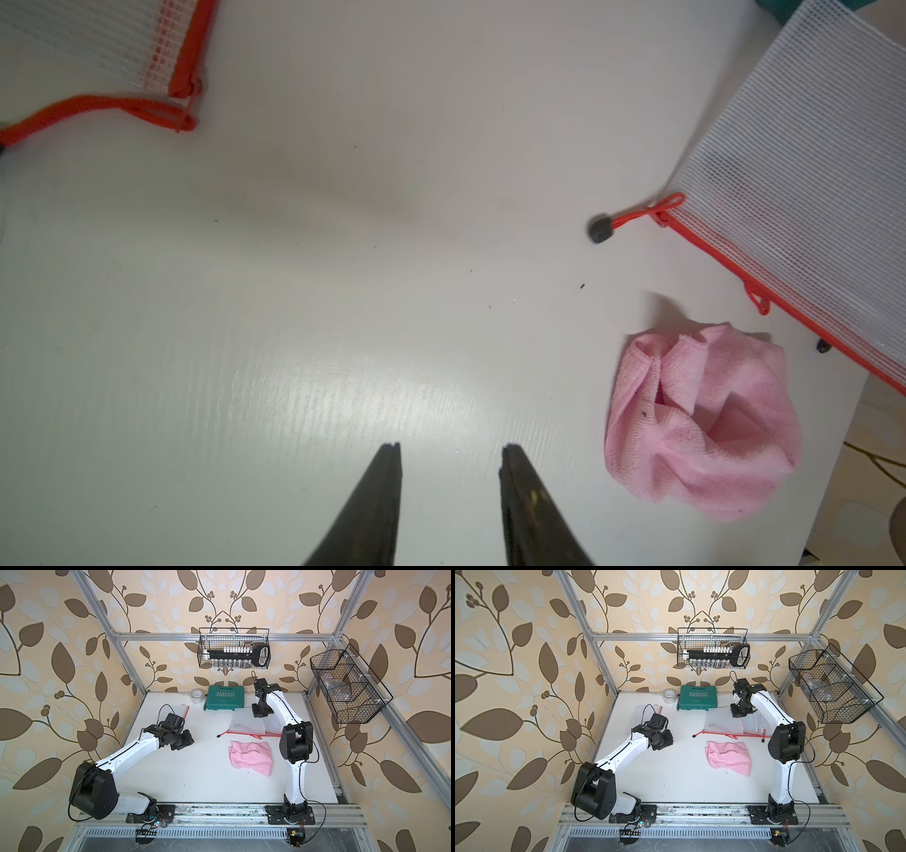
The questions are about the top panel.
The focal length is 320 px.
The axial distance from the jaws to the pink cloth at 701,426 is thirteen centimetres.
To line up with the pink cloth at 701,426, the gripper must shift right.
